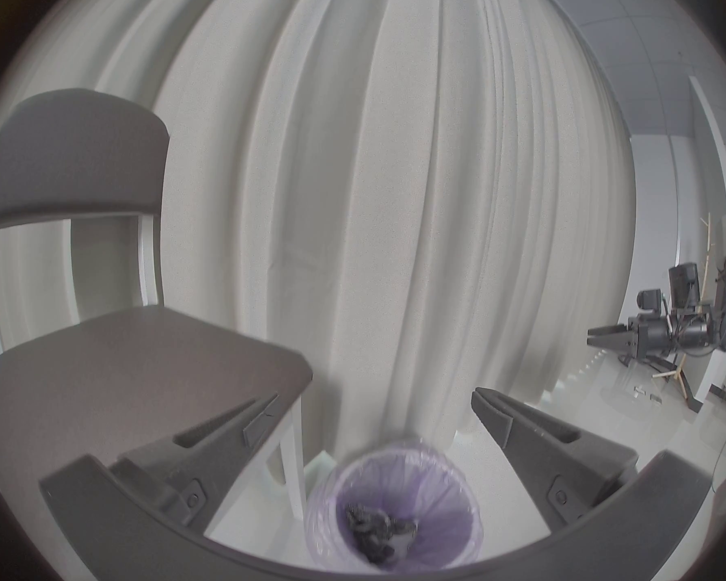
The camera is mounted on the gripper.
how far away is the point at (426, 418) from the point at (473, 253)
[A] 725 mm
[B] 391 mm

[B]

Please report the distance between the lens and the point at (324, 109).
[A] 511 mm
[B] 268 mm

[B]

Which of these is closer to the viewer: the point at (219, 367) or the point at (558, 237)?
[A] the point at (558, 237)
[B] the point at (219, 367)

[B]

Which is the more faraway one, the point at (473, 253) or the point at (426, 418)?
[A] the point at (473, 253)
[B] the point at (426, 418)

[B]

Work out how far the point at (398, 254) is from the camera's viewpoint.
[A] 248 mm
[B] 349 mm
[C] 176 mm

[B]

